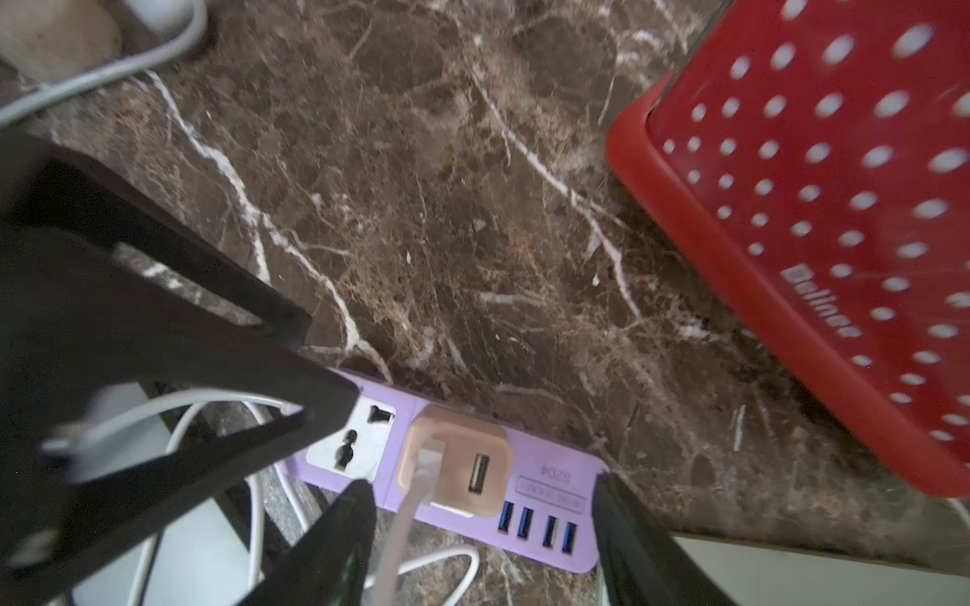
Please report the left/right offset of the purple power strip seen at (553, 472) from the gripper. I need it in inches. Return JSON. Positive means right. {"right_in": 1.3}
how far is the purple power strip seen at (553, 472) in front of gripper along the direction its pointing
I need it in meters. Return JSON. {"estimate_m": 0.052}
